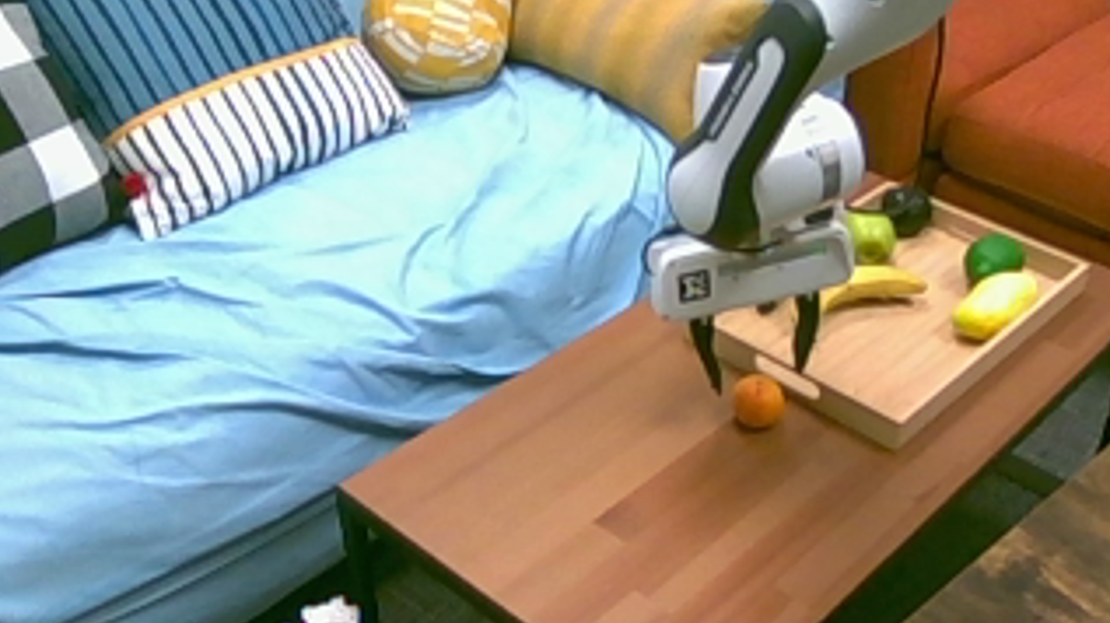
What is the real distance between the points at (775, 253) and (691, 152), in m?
0.225
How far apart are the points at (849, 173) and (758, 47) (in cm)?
18.3
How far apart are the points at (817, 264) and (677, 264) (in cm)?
14.2
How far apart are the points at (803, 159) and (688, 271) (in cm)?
20.3
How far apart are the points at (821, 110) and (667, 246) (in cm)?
21.1
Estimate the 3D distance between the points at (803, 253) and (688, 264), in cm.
11.6
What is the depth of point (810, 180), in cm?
116.0
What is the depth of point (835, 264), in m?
1.347
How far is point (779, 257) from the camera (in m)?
1.332
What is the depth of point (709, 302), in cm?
133.4
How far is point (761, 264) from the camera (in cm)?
133.1
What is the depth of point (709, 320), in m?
1.352
